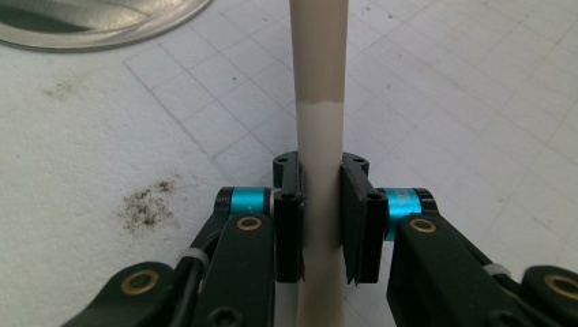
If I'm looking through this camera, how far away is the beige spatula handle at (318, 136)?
85 mm
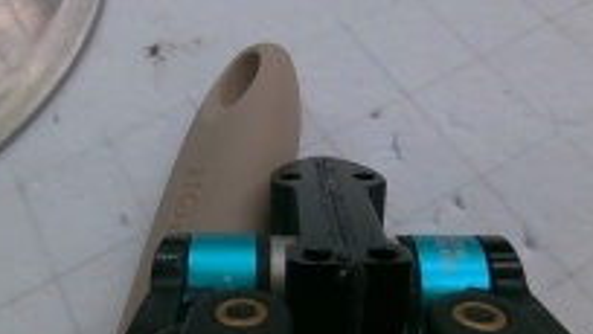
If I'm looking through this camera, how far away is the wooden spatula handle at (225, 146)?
96 mm
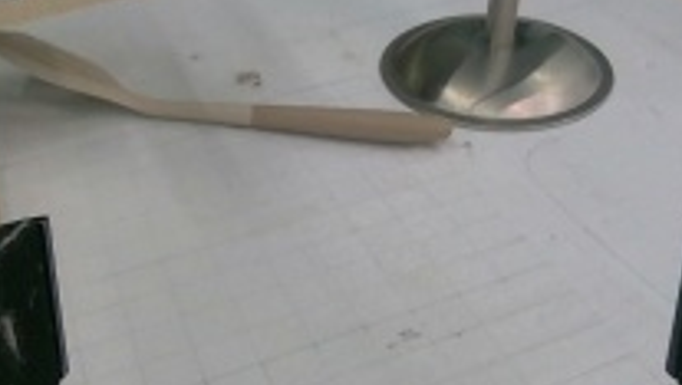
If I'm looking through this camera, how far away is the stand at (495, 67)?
466 mm
